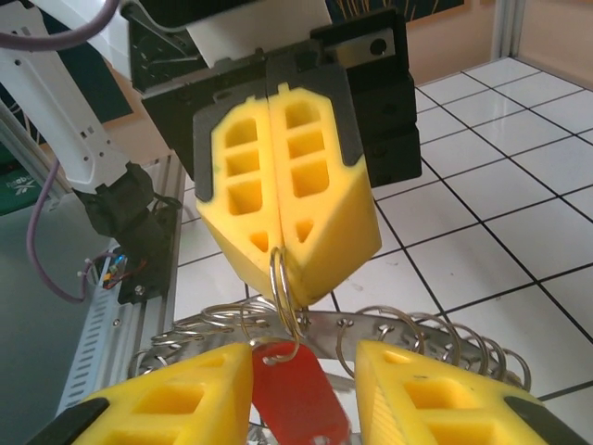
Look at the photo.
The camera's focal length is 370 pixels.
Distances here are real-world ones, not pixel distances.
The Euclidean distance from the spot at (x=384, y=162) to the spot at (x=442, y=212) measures 0.350 metres.
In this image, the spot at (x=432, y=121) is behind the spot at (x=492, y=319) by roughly 0.286 metres.
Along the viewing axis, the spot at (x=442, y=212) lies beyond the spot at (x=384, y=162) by 0.315 metres.
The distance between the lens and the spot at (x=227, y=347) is 0.085 metres.
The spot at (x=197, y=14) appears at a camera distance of 0.113 metres.
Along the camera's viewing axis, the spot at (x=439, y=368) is 0.073 metres out.
